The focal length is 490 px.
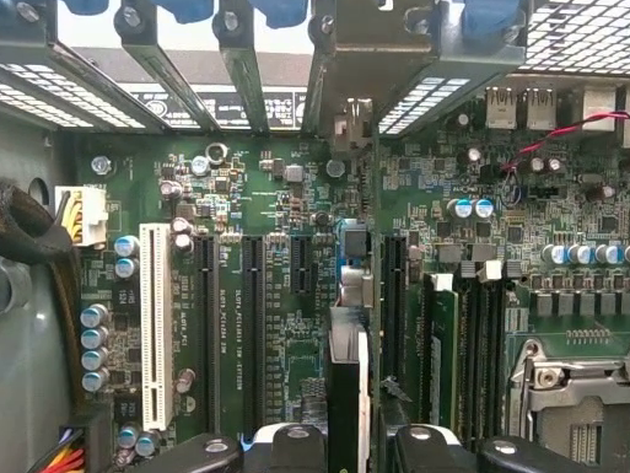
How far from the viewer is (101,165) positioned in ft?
0.683

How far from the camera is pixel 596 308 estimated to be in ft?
0.719

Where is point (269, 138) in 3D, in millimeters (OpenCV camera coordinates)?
(-20, -43, 212)

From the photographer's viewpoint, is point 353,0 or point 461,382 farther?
point 461,382

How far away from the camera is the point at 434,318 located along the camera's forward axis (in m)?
0.204

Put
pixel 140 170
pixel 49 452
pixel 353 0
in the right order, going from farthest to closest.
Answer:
pixel 140 170, pixel 49 452, pixel 353 0

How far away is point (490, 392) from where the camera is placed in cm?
21.9

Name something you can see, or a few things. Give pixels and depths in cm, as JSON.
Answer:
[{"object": "gpu", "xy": [348, 424], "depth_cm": 12.4}, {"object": "green motherboard", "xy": [267, 215], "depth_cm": 21.3}]

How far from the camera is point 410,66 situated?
112 mm

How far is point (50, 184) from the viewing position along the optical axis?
7.86 inches

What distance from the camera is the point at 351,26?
0.102m

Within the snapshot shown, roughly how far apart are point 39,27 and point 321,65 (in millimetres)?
60

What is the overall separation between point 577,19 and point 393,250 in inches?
4.34

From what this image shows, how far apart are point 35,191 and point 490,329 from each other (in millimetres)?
201

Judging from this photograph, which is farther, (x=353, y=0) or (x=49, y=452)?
(x=49, y=452)

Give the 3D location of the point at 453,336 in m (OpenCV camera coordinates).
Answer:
(0.055, 0.040, 0.190)

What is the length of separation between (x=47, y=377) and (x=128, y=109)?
113mm

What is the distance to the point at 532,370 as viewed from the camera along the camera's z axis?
8.64 inches
